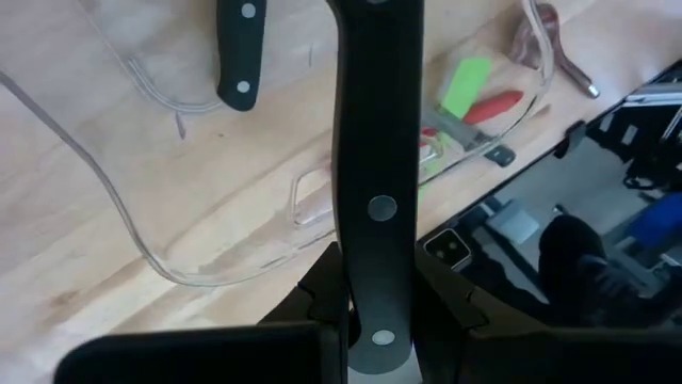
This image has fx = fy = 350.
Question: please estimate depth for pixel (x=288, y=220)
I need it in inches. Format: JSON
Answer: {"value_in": 11.0}

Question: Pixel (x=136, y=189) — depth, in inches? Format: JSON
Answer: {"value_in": 7.8}

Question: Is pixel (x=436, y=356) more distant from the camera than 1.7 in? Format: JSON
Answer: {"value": true}

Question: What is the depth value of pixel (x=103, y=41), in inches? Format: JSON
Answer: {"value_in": 5.7}

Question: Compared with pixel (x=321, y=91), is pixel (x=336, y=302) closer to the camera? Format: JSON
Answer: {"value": true}

